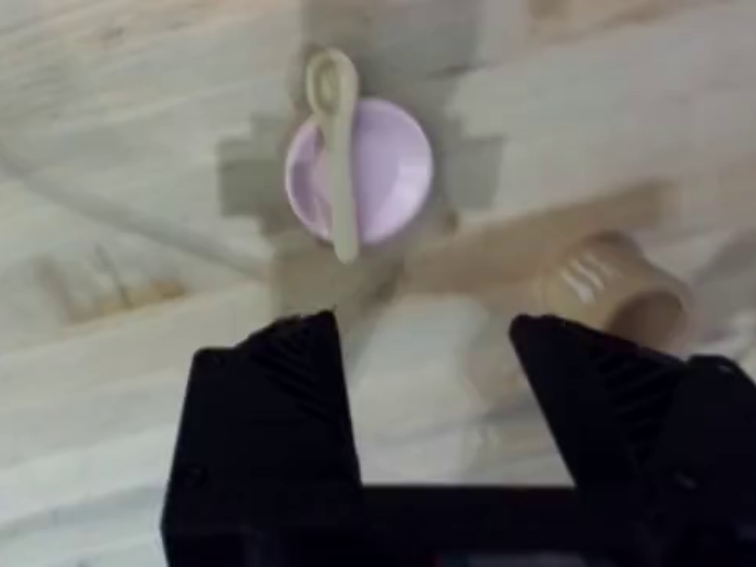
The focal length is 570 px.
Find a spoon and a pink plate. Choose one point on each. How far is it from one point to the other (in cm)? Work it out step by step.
Spoon: pixel (336, 145), depth ~ 29.4 cm
Pink plate: pixel (359, 170), depth ~ 31.4 cm
Gap in the image plane ~ 1.7 cm
Depth gap = 31.4 - 29.4 = 2.0 cm
Distance = sqrt(gap in the image plane**2 + depth gap**2) = sqrt(1.7**2 + 2.0**2) = 2.6 cm
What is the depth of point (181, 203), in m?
0.315
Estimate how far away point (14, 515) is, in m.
0.405
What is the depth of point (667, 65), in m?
0.307
